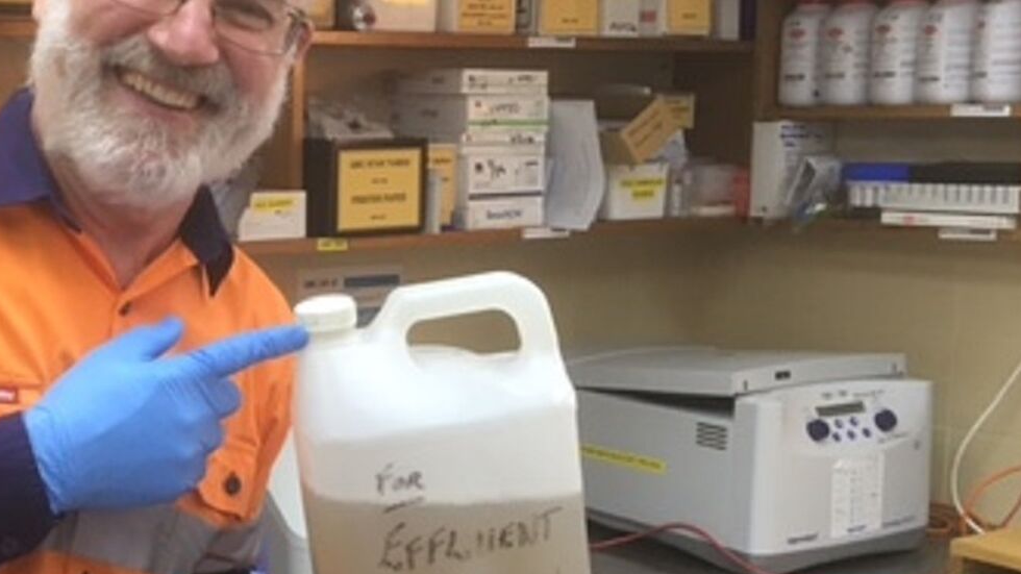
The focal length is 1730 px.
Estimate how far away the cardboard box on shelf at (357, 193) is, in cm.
280.3
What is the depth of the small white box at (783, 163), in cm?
329.1
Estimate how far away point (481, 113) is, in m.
2.96
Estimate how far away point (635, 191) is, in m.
3.17
